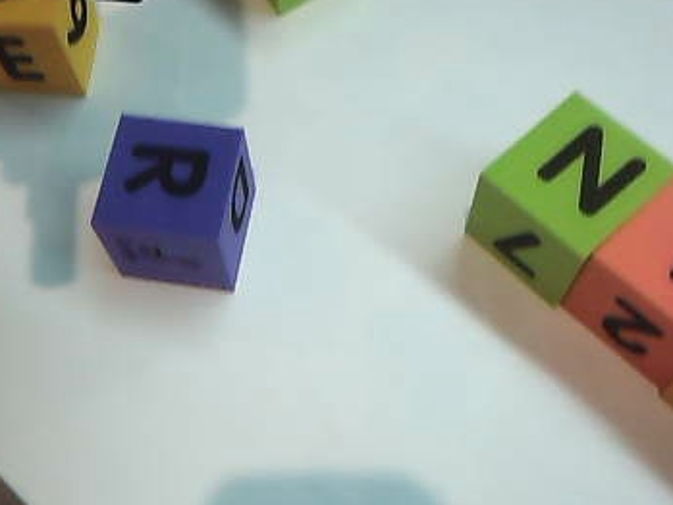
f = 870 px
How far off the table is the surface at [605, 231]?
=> 5.0 cm.
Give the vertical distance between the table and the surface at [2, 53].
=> 2.9 cm.
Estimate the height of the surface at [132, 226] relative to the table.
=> 4.8 cm.
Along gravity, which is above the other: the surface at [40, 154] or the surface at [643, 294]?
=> The surface at [643, 294].
